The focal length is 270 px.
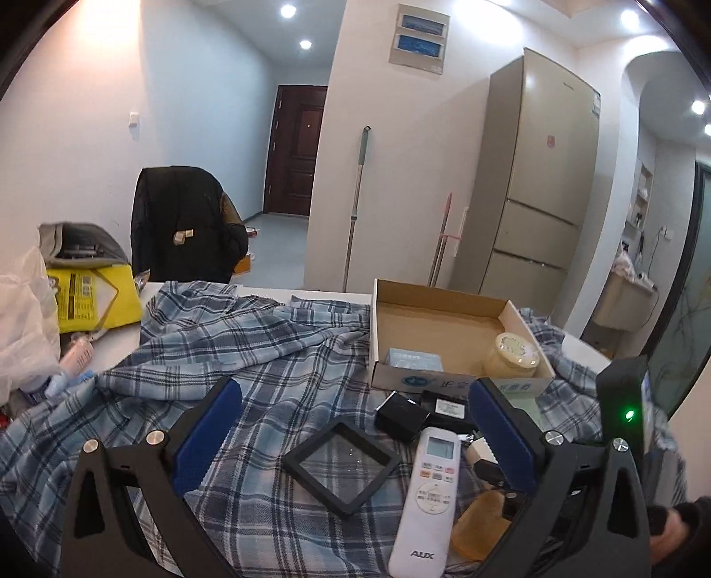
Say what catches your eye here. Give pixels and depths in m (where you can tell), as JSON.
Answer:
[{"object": "small blue box", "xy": [414, 360], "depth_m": 0.306}, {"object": "shallow cardboard box", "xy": [377, 338]}, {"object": "cream-lidded jar", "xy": [511, 356], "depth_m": 0.290}, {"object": "yellow packet", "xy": [89, 294]}, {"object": "white AUX remote", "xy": [428, 484], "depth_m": 0.174}, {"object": "flat black labelled box", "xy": [447, 407], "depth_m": 0.253}]

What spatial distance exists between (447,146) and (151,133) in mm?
2016

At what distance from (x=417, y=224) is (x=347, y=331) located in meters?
1.37

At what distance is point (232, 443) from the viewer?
7.59 inches

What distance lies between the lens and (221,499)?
0.462ft

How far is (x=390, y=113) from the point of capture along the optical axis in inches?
51.14

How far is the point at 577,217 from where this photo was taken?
1.02 metres

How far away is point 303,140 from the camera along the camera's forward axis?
3.59 m

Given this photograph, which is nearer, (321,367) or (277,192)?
(321,367)

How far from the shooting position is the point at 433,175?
1452 millimetres

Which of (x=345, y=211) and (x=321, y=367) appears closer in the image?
(x=321, y=367)

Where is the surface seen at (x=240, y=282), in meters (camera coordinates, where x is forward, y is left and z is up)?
(2.032, 0.918, 0.143)

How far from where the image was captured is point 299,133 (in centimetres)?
354.5

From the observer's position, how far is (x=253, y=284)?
2.04 metres

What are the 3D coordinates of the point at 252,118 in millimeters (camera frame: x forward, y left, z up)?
(2829, 1360, 2399)

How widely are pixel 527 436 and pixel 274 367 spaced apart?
274mm

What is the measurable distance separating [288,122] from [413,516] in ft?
14.85

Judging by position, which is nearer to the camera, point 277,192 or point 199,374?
point 199,374
